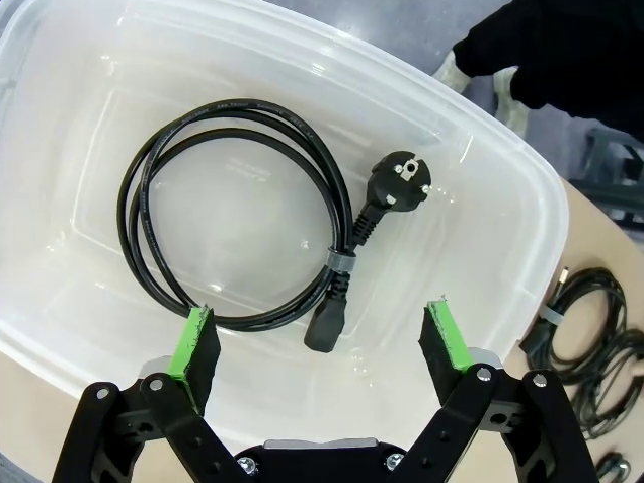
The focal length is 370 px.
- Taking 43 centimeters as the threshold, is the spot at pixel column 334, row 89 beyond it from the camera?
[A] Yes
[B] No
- B
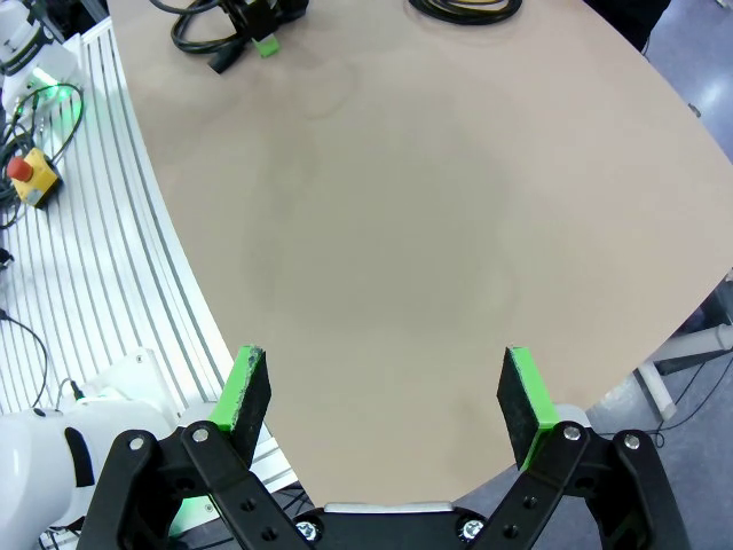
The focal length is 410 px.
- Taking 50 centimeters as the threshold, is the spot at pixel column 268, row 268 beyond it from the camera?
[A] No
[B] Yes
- A
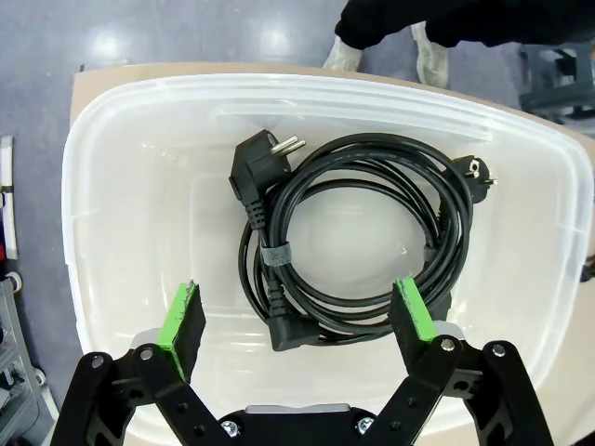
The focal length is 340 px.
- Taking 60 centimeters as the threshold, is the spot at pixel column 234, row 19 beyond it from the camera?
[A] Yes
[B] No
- A
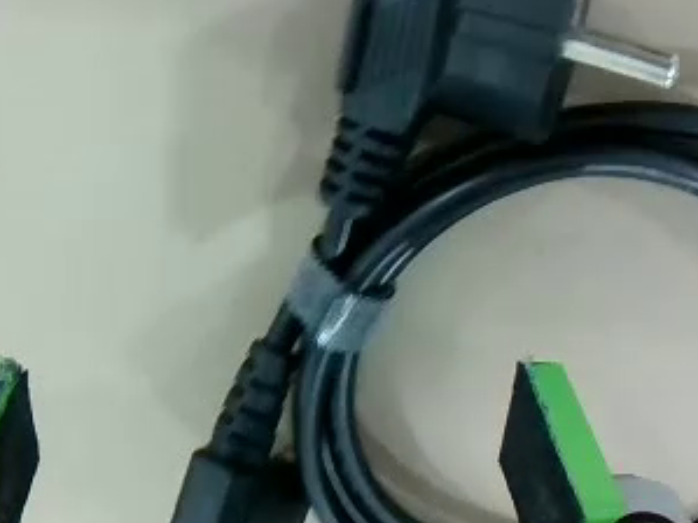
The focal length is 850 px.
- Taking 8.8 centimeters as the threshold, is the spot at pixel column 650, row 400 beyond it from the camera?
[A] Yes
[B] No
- A
